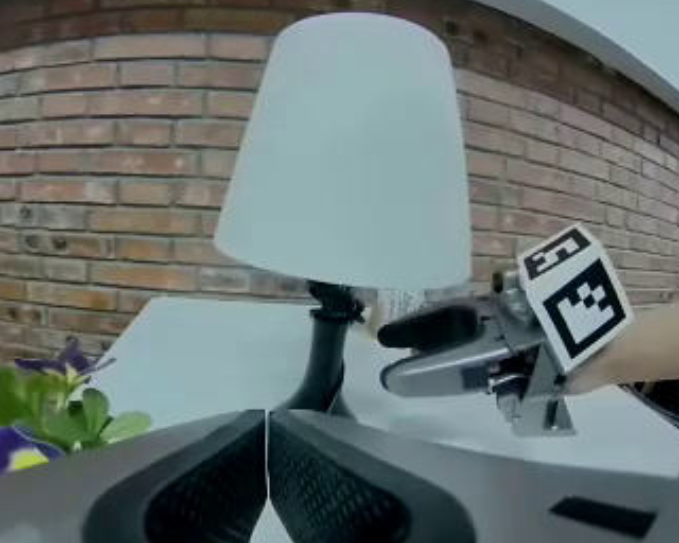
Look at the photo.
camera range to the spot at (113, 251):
540 mm
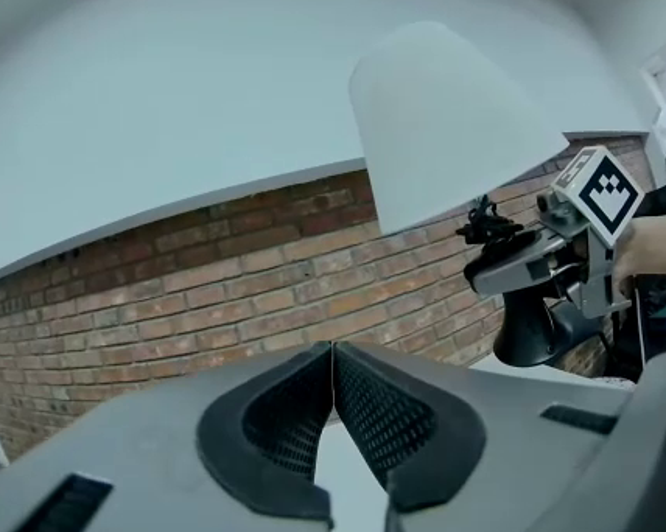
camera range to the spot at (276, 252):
629 mm
